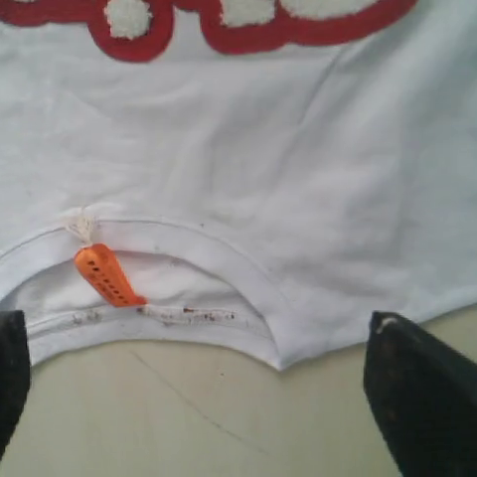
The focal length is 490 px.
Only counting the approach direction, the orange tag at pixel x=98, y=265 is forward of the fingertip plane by 12 cm.
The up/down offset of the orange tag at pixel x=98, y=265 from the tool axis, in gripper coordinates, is 4 cm down.
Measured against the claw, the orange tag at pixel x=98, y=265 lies left.
